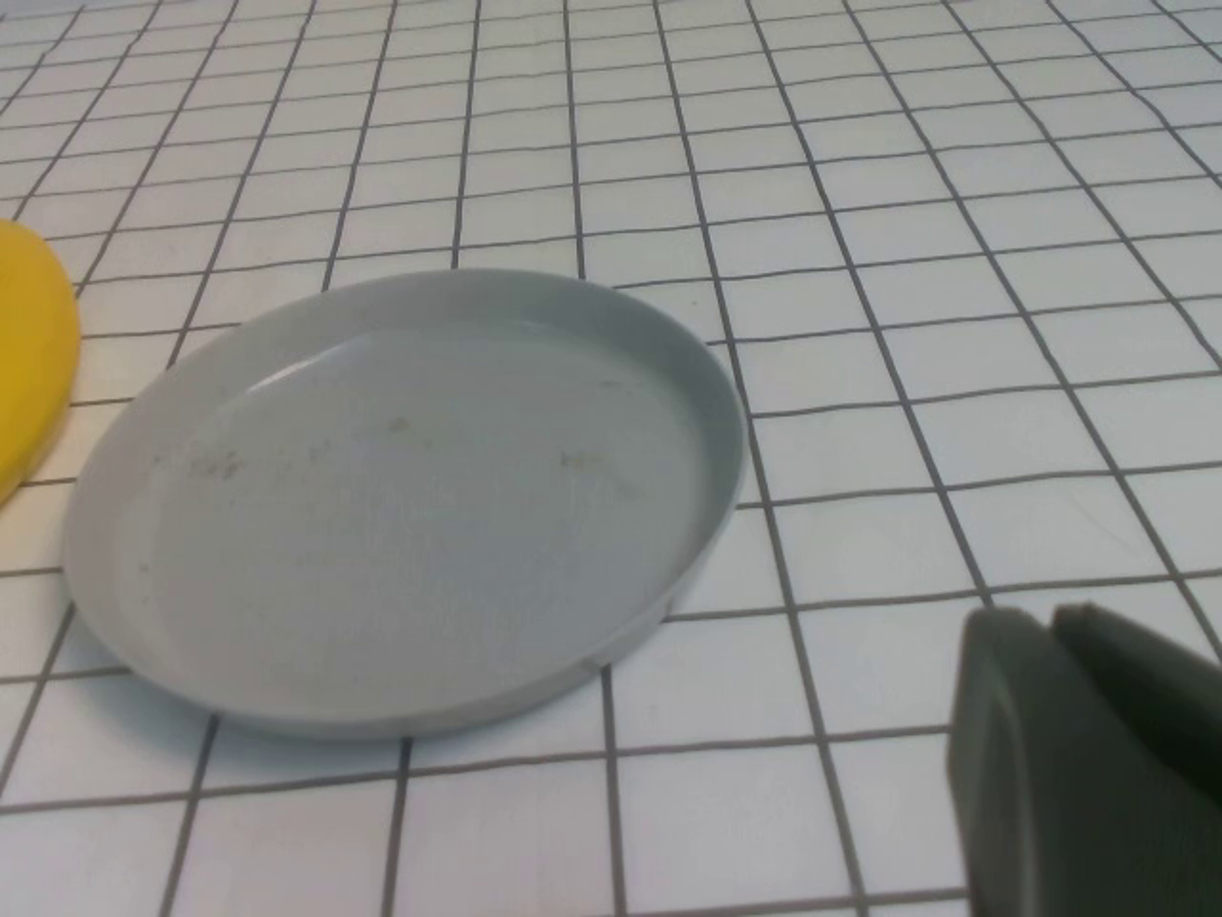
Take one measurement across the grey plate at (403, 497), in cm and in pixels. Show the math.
Physical span ≈ 18.4 cm
Opposite edges: (64, 563), (746, 450)
Span in the image = √((746 - 64)² + (563 - 450)²) = 691 px
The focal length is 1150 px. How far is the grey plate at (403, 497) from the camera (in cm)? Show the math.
Depth = focal length · physical span / span in the image = 1150 · 18.4 / 691 = 30.6 cm
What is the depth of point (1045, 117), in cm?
47.9
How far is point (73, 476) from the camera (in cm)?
36.2
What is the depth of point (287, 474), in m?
0.347
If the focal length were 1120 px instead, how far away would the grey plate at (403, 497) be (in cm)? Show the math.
Depth = focal length · physical span / span in the image = 1120 · 18.4 / 691 = 29.8 cm
